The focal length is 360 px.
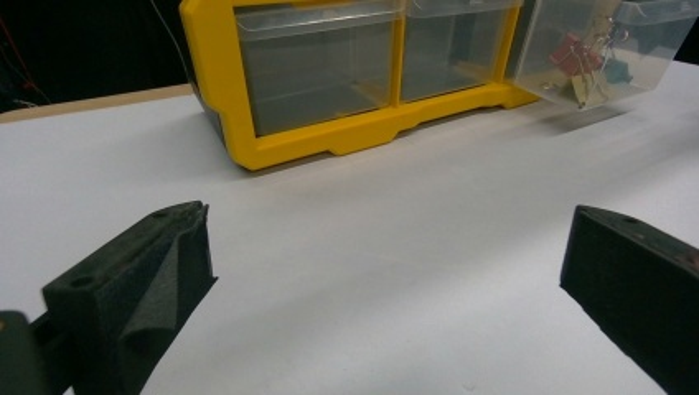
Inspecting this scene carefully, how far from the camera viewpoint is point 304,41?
22.7cm

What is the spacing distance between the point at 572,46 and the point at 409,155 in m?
0.16

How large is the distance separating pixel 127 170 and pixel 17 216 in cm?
6.8

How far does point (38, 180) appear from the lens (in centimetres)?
25.2

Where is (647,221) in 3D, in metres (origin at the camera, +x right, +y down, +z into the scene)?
(0.183, 0.014, 0.218)

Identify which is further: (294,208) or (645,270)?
(294,208)

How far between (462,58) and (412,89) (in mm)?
55

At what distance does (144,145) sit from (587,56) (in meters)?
0.36

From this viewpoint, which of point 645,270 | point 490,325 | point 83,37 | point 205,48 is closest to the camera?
point 645,270

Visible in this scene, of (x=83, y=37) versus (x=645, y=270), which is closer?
(x=645, y=270)

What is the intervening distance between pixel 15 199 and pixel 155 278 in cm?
24.6

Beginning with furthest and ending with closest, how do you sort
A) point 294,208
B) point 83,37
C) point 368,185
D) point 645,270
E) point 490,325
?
point 83,37 > point 368,185 > point 294,208 > point 490,325 > point 645,270

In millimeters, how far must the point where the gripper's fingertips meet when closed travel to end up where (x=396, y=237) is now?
96

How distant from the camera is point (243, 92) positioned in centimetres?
21.7

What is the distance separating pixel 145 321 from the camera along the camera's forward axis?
0.07 metres

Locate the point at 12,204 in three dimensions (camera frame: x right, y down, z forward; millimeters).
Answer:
(-217, 5, 229)

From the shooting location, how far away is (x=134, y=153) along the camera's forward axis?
0.926 feet

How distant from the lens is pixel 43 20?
1.08m

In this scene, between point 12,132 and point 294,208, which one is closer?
point 294,208

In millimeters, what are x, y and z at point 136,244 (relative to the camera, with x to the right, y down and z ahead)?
(-41, 9, 68)

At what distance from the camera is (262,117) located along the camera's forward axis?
0.24 meters

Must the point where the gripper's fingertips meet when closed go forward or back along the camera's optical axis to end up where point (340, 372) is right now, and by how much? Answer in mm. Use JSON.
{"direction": "forward", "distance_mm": 28}

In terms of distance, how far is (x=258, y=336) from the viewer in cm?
15.5

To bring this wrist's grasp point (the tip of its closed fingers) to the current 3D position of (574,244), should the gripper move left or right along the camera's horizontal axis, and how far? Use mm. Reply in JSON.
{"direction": "right", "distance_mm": 44}

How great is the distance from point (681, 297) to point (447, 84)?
277 millimetres

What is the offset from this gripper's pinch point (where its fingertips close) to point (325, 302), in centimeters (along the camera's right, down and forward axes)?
(-2.1, 4.2, 5.6)

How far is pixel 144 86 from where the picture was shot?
4.077 feet
